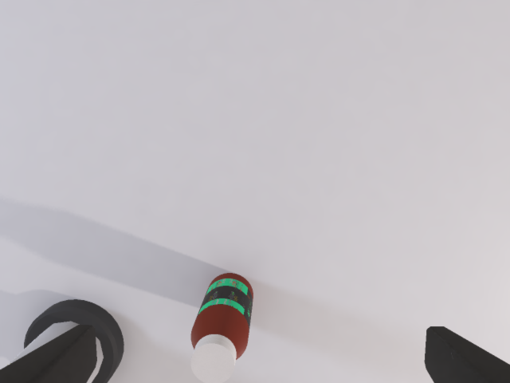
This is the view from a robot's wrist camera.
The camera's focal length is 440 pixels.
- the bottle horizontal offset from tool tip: 1.1in left
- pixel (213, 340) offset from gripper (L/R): 1.2in left
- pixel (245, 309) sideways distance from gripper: 0.5in left
